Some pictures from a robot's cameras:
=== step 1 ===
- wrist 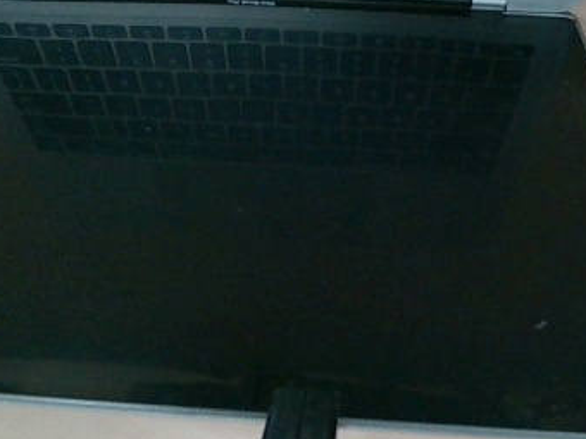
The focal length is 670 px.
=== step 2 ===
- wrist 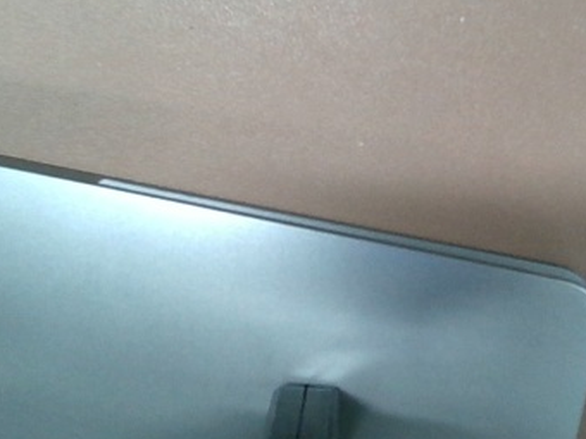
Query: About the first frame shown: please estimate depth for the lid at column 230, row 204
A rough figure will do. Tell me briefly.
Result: Estimated at 197 millimeters.
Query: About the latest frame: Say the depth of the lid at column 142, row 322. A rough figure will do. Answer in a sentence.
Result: The lid at column 142, row 322 sits about 175 millimeters away.
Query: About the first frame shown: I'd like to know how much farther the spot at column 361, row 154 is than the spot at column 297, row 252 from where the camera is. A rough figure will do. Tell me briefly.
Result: Just about 32 millimeters.
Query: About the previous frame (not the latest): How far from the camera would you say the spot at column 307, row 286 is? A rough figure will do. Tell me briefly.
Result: Depth: 172 millimeters.
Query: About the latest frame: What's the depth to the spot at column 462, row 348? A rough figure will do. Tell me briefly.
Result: 161 millimeters or so.
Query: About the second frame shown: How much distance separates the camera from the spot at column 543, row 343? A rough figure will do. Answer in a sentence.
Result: It's 157 millimeters away.
